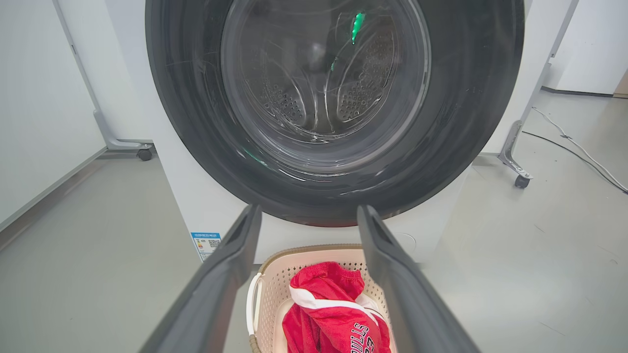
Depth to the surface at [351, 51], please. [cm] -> It's about 37.3 centimetres away.
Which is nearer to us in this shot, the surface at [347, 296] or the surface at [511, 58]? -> The closer one is the surface at [511, 58].
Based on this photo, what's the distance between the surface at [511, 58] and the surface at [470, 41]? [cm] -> My estimate is 5.1 centimetres.
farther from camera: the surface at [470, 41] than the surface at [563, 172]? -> No
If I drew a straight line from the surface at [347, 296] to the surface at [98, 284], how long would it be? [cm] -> I'd say 59.8 centimetres.
